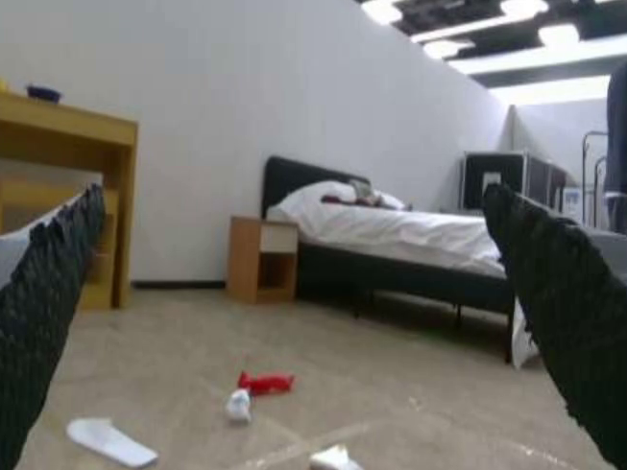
The distance between the lens and the surface at (360, 136) is 4.54 metres.
For the surface at (465, 169) versus the surface at (218, 12), the deeper object is the surface at (465, 169).
The camera is separated from the surface at (461, 392) by 1.91 metres.
Of the two, the surface at (70, 370) and the surface at (504, 357), the farther is the surface at (504, 357).
Between the surface at (70, 370) and the surface at (360, 136), the distance is 3.46 metres.
The surface at (461, 392) and the surface at (564, 169) sit about 5.01 metres from each other.
